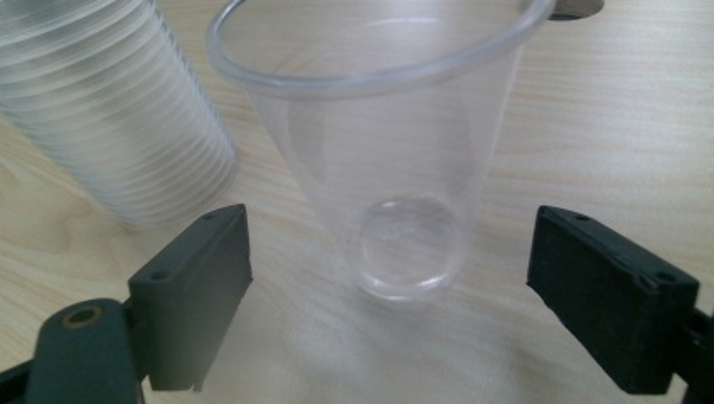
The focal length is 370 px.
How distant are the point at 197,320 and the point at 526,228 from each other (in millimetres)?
119

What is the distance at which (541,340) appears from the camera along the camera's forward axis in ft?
0.369

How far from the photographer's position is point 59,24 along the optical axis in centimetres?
11.1

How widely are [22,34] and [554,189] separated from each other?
190 mm

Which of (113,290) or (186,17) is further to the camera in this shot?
(186,17)

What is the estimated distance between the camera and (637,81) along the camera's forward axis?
18.3 centimetres

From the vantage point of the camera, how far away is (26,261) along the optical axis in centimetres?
17.6

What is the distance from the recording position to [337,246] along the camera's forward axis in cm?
14.8

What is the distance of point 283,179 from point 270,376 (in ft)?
0.303

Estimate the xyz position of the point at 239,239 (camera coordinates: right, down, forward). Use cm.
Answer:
(-2.9, 1.0, 9.2)

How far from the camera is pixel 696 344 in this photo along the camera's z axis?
6.0 centimetres

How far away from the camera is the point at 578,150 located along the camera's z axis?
6.31 inches

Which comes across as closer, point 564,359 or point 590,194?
point 564,359

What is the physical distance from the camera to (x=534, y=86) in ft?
0.639

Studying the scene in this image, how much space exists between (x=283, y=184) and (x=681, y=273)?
14.9 cm

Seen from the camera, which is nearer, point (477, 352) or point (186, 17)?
point (477, 352)

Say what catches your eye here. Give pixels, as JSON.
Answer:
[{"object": "cup", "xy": [396, 169]}]

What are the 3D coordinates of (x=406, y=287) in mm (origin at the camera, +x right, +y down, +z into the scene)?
(18, 31, 132)
